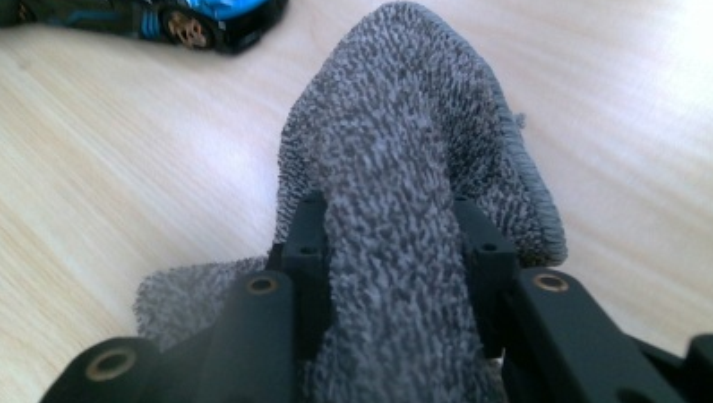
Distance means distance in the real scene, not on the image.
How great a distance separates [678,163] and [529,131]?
5.6 centimetres

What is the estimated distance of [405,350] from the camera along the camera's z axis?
64 millimetres

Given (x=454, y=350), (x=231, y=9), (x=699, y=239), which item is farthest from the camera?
(x=231, y=9)

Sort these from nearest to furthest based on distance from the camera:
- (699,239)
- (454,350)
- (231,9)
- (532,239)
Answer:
(454,350) < (532,239) < (699,239) < (231,9)

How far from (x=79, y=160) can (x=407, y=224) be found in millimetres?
141

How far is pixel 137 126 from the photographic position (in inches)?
6.13

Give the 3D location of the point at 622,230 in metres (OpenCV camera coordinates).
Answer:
(0.094, 0.010, 0.138)

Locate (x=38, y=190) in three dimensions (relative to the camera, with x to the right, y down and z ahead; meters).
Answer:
(-0.120, -0.004, 0.142)

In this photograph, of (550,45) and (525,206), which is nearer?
(525,206)

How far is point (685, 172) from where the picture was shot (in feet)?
0.489

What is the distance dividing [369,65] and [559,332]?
0.232ft

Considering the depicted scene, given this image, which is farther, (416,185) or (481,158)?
(481,158)

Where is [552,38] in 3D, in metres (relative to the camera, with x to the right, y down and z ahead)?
(0.091, -0.075, 0.181)

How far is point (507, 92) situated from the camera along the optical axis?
16.6 cm

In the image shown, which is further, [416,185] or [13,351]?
[13,351]

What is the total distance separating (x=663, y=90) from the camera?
0.167 m

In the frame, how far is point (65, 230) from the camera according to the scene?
13.5 cm

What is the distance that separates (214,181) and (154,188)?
2.2cm

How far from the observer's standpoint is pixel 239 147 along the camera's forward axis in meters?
0.152

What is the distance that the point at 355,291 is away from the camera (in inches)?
2.72

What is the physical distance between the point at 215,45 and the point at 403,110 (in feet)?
0.392

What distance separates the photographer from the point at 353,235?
0.074 m
